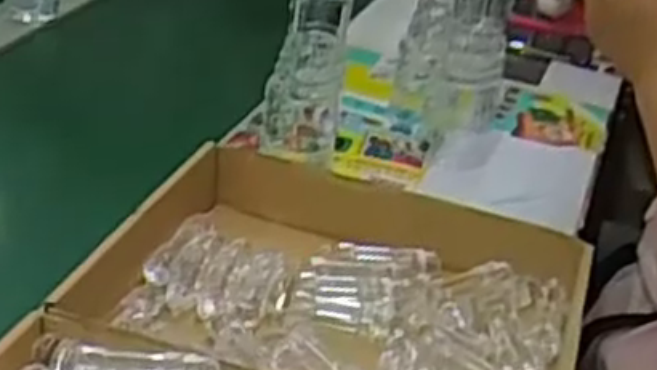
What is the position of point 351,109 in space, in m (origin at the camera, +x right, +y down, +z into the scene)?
(0.024, -0.080, 1.171)

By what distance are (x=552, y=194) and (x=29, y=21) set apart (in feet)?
2.095

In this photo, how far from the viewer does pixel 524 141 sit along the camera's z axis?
1.154m

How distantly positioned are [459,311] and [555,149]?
0.397 metres

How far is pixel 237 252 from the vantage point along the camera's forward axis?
2.711ft

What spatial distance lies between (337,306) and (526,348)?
0.136m

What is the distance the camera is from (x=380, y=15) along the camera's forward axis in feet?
4.666

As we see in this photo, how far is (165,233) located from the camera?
82.9 centimetres

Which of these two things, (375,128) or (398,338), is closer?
(398,338)

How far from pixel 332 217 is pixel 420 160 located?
18.1 centimetres

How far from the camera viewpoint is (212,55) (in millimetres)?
1753

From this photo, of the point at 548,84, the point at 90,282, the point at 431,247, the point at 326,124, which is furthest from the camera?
the point at 548,84

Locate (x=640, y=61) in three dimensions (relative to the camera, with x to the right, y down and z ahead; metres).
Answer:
(0.230, -0.091, 0.832)

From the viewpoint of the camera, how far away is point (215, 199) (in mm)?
923

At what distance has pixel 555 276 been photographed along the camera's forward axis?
848mm

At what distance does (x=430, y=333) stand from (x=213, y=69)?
1.070 metres

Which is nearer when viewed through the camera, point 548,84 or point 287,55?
point 287,55

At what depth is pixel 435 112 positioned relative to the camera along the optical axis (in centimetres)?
112.1

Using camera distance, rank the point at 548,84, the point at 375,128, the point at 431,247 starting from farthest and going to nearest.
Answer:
the point at 548,84, the point at 375,128, the point at 431,247

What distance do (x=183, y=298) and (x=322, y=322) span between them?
10.2 centimetres

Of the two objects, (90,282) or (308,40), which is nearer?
(90,282)

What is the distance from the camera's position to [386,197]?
2.995 feet

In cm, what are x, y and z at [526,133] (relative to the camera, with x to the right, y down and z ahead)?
(20.9, -5.4, 118.3)
